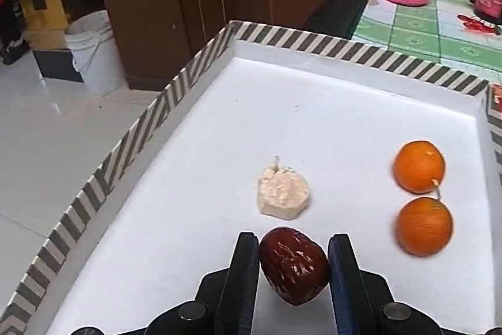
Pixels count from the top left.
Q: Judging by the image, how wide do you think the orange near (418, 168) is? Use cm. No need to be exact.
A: 3 cm
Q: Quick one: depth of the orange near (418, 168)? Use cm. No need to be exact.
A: 20 cm
